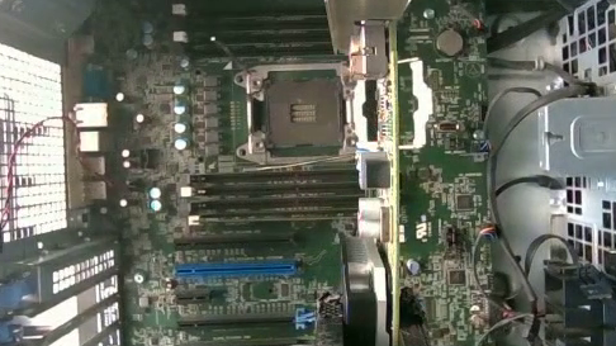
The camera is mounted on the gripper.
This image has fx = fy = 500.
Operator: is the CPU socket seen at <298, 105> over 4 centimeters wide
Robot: yes
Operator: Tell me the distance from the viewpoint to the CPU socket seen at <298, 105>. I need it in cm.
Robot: 38.1 centimeters
